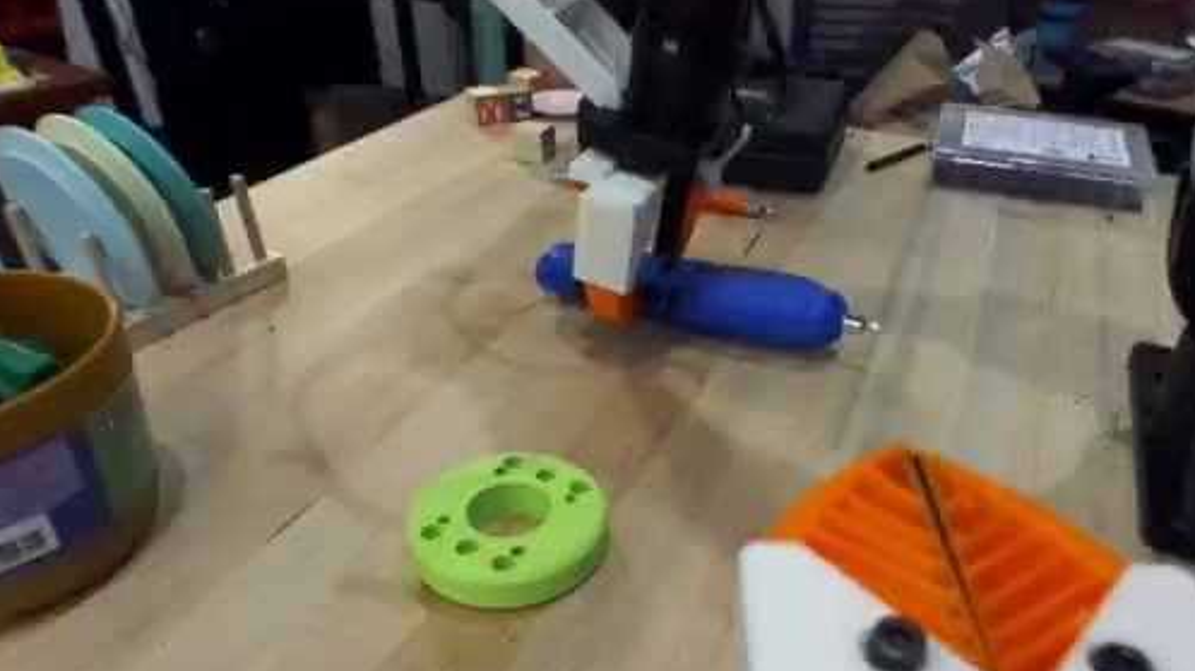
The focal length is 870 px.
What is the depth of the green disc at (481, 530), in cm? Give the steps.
Physical span ≈ 8.5 cm
Edge pixels: (407, 530), (604, 530)
Span in pixels = 604 - 407 = 197 px
Depth = focal length * physical span / span in pixels = 870 * 8.5 / 197 = 37.5 cm
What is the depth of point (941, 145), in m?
0.823
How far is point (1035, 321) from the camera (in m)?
0.607
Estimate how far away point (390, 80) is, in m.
2.544
